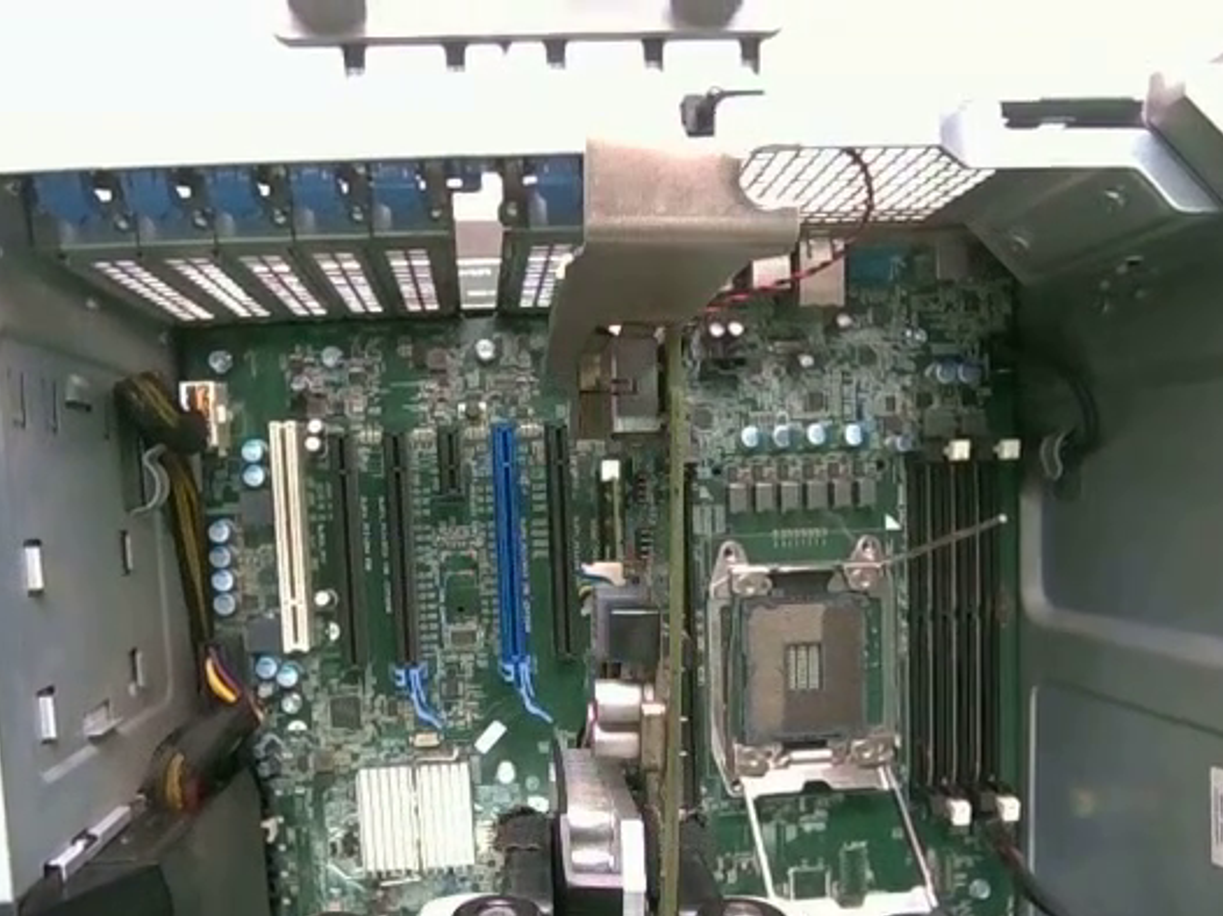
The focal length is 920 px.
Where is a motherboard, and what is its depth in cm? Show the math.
Position in the image: (442, 559)
Edge pixels: (212, 598), (1014, 590)
Size in pixels = √((1014 − 212)² + (598 − 590)²) = 802 px
True size ≈ 31.7 cm
Distance = focal length × true size / size in pixels = 920 × 31.7 / 802 = 36.4 cm
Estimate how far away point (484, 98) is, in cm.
20.0
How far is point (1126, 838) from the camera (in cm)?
31.8
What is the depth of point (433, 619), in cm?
35.6
